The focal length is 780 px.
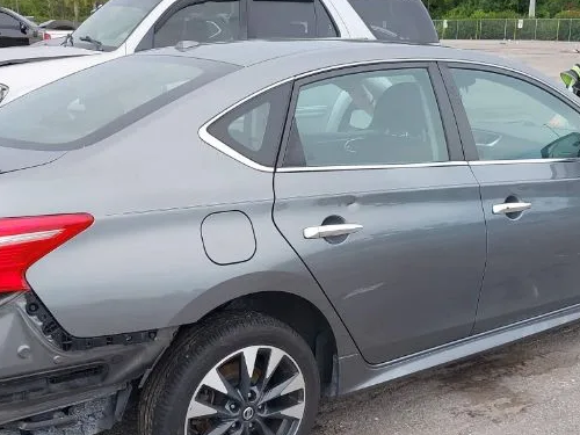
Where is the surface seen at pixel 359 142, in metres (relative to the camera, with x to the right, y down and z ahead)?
(0.29, -0.32, 3.30)

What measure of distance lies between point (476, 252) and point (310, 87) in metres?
1.05

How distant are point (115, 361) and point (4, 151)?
880 mm

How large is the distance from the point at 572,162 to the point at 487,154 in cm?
60

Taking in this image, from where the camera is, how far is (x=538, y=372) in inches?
161

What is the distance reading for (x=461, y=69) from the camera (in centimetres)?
365

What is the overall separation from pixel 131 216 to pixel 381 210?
104 centimetres

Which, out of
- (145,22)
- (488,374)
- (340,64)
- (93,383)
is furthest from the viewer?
(145,22)

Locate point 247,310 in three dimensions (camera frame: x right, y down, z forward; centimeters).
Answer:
(-16, 35, 292)

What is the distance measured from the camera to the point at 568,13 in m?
67.5

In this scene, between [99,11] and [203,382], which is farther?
[99,11]

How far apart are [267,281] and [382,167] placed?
777mm

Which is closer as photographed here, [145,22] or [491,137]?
[491,137]

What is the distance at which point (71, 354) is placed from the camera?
253cm

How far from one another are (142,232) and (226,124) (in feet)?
1.86

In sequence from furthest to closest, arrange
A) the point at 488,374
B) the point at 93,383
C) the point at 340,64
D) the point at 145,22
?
the point at 145,22 → the point at 488,374 → the point at 340,64 → the point at 93,383

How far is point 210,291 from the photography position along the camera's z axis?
2.69 meters

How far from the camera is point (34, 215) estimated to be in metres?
2.49

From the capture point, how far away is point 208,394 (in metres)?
2.83

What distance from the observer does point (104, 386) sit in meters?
2.63

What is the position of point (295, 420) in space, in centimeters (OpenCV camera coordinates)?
(2, 81, 306)

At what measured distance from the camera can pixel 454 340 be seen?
3.56 metres

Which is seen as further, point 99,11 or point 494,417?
point 99,11
